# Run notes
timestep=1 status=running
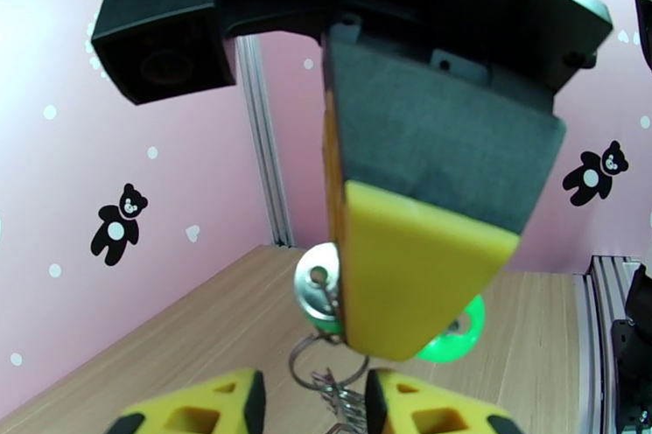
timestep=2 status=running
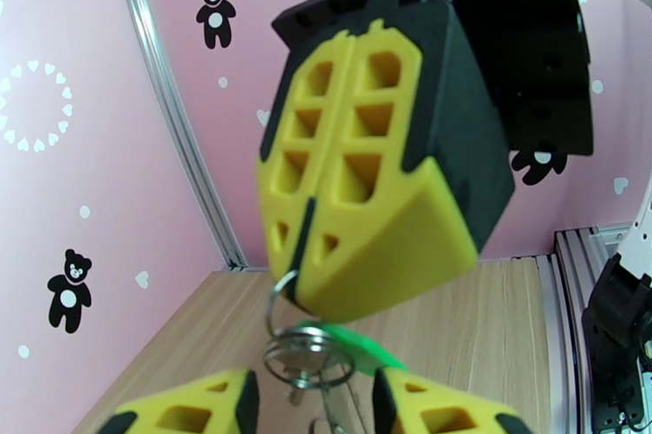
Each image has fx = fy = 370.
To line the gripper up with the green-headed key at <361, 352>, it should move 0.9 centimeters right and 1.5 centimeters up.
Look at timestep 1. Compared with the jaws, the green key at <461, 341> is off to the right.
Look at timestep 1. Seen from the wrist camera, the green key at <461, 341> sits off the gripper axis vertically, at 1.9 centimeters up.
